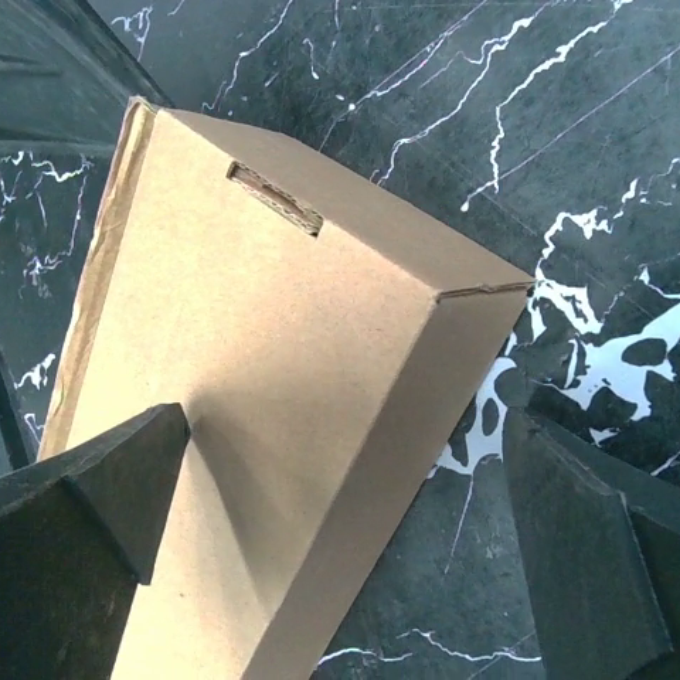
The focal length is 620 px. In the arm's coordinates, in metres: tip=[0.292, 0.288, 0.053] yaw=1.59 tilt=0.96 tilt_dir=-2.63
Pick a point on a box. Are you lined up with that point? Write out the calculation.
Box: pixel (288, 305)
Going straight down, the gripper lands at: (338, 418)
Offset right in the picture ≈ 0.002 m
Offset up in the picture ≈ 0.027 m
Picture right, in the arm's axes = (cos(yaw), sin(yaw)) = (cos(1.59), sin(1.59)) = (-0.019, 1.000)
Picture up, in the arm's axes = (-sin(yaw), cos(yaw)) = (-1.000, -0.019)
Move = offset right * picture right + offset up * picture up = 0.002 * (-0.019, 1.000) + 0.027 * (-1.000, -0.019) = (-0.027, 0.001) m
Target = tip + move = (0.292, 0.288) + (-0.027, 0.001) = (0.265, 0.289) m
Distance to move = sqrt((-0.027)^2 + 0.001^2) = 0.027 m
Lined up (within 0.02 m)? 0.027 >= 0.02, so no
